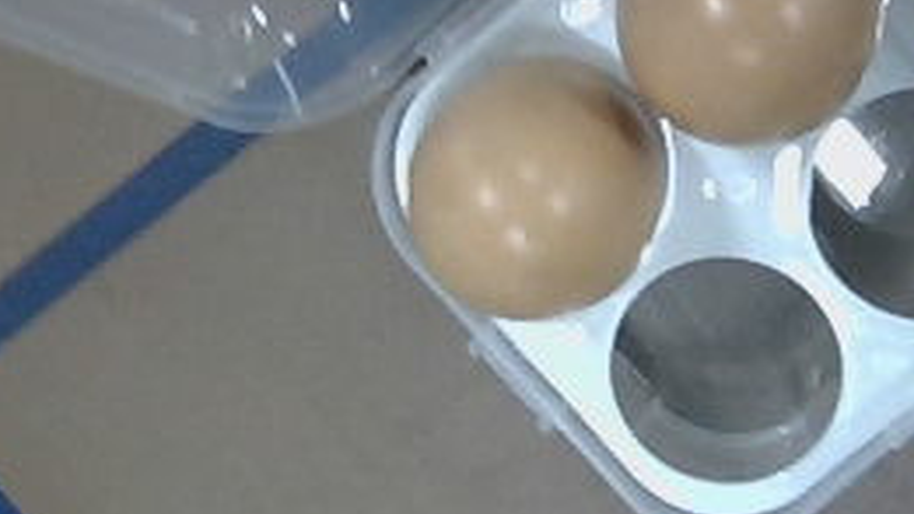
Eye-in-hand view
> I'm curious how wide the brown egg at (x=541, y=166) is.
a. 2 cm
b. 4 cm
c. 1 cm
b
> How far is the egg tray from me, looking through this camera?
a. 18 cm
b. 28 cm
b
